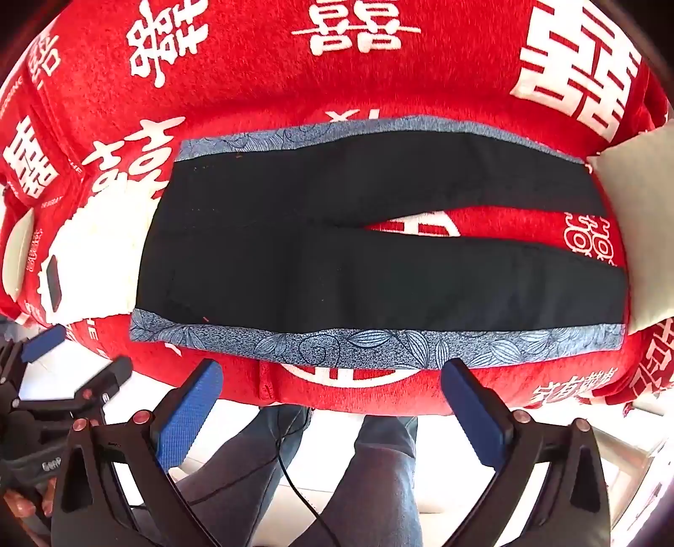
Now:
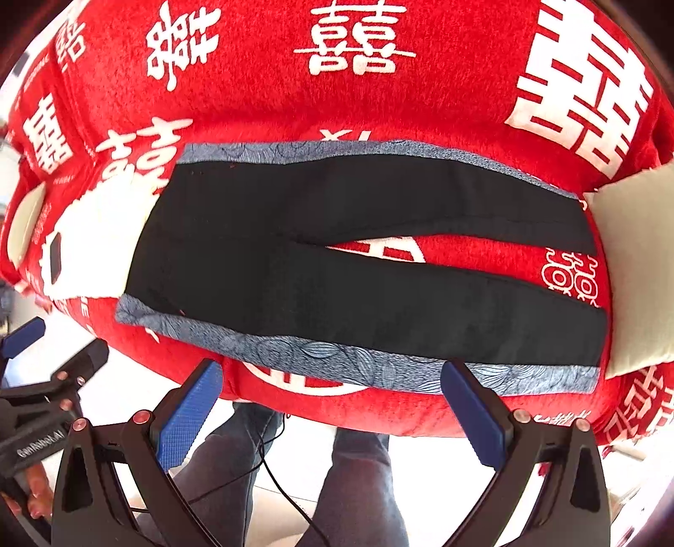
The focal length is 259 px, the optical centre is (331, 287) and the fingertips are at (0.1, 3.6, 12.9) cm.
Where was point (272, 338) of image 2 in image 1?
[316, 333]
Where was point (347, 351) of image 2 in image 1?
[399, 336]
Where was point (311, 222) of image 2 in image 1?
[336, 205]
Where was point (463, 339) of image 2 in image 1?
[507, 309]
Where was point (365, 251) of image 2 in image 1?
[400, 230]
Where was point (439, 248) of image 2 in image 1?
[470, 220]
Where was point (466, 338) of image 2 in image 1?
[510, 308]
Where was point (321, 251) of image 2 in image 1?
[354, 233]
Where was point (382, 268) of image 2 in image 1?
[419, 245]
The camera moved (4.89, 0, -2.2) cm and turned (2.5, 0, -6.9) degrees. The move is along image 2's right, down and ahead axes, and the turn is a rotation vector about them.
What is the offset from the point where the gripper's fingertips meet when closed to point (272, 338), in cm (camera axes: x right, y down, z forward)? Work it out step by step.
Same point in image 1: (316, 333)
Lens distortion: small
With the camera's turn undone = (316, 333) rotated by (-2.5, 0, 6.9) degrees = (310, 343)
Shift in x = 310 - 272 = 38 px
Pixels from centre = 310 - 331 = -21 px
Depth = (focal length × move right - pixels from centre × move ahead) / shift = (259 × 4.89 - (-21) × (-2.2)) / 38 = (1266.51 - 46.2) / 38 = 1220.31 / 38 = 32.1 cm
Right of the camera ≈ -7.5 cm
Down from the camera ≈ 6.5 cm
Offset = (right, down, depth) - fingertips = (-7.5, 6.5, 32.1) - (0.1, 3.6, 12.9) = (-7.6, 2.9, 19.2) cm
Would closing now pinch that exact spot? no
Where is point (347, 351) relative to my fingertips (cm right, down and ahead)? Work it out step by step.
Same point in image 1: (399, 336)
Lens distortion: small
With the camera's turn undone = (399, 336) rotated by (-2.5, 0, 6.9) degrees = (393, 356)
Shift in x = 393 - 347 = 46 px
Pixels from centre = 393 - 331 = 62 px
Depth = (focal length × move right - pixels from centre × move ahead) / shift = (259 × 4.89 - 62 × (-2.2)) / 46 = (1266.51 - (-136.4)) / 46 = 1402.91 / 46 = 30.5 cm
Right of the camera ≈ 1.9 cm
Down from the camera ≈ 7.8 cm
Offset = (right, down, depth) - fingertips = (1.9, 7.8, 30.5) - (0.1, 3.6, 12.9) = (1.8, 4.2, 17.6) cm
Would closing now pinch that exact spot? no
